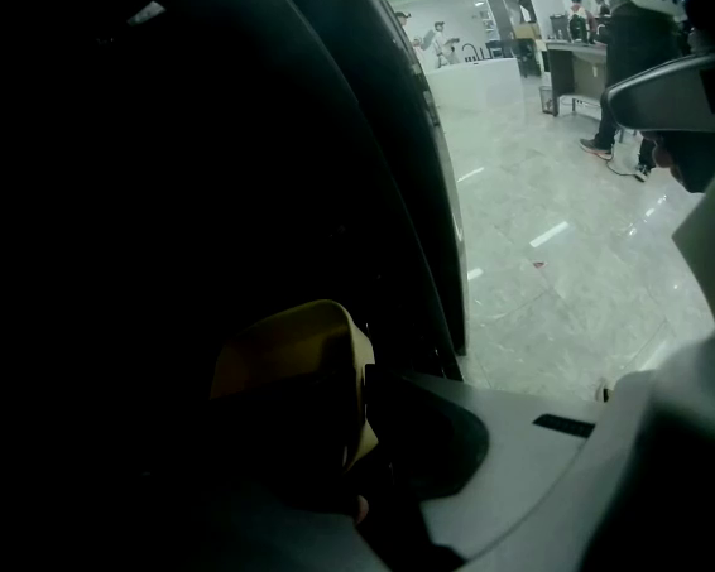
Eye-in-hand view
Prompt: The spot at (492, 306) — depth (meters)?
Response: ~0.643 meters

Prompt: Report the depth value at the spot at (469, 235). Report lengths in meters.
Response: ~0.846 meters

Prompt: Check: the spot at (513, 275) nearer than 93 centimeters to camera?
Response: yes

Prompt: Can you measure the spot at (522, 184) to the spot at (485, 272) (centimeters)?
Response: ~68.0 centimeters

